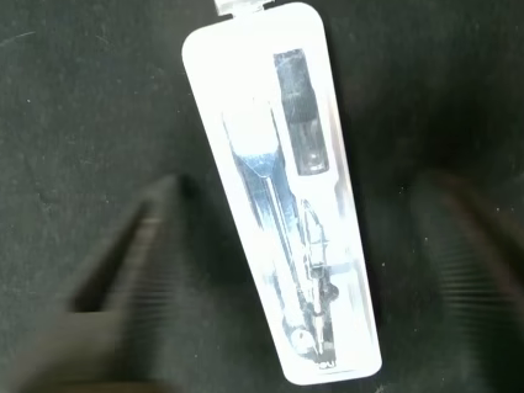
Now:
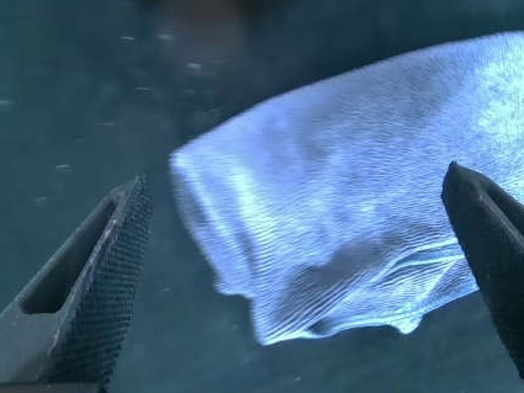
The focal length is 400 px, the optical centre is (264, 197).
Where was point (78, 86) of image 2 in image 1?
[511, 174]
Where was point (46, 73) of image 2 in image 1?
[488, 152]
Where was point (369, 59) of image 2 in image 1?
out of view
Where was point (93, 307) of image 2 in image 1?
on the gripper
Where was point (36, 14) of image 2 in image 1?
[516, 89]
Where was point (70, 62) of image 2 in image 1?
[520, 147]
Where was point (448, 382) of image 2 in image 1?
out of view
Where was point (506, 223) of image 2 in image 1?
on the gripper
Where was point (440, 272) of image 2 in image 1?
out of view
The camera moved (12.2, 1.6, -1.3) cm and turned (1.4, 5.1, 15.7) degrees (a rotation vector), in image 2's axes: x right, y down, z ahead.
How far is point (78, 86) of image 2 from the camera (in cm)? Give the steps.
Same point in image 1: (511, 174)
Lens distortion: small
Corrected for the turn = (511, 174) rotated by (-1.4, -5.1, -15.7) degrees = (451, 127)
Disparity in x = 451 − 78 = 373 px
Pixels from centre = 451 − 264 = 187 px
Depth = (focal length × move right − pixels from centre × move ahead) ÷ disparity = (400 × 12.2 − 187 × (-1.3)) ÷ 373 = (4880 − (-243.1)) ÷ 373 = 5123.1 ÷ 373 = 13.7 cm
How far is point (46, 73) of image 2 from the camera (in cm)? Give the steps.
Same point in image 1: (488, 152)
Lens distortion: small
Corrected for the turn = (488, 152) rotated by (-1.4, -5.1, -15.7) degrees = (425, 112)
Disparity in x = 425 − 46 = 379 px
Pixels from centre = 425 − 264 = 161 px
Depth = (focal length × move right − pixels from centre × move ahead) ÷ disparity = (400 × 12.2 − 161 × (-1.3)) ÷ 379 = (4880 − (-209.3)) ÷ 379 = 5089.3 ÷ 379 = 13.4 cm
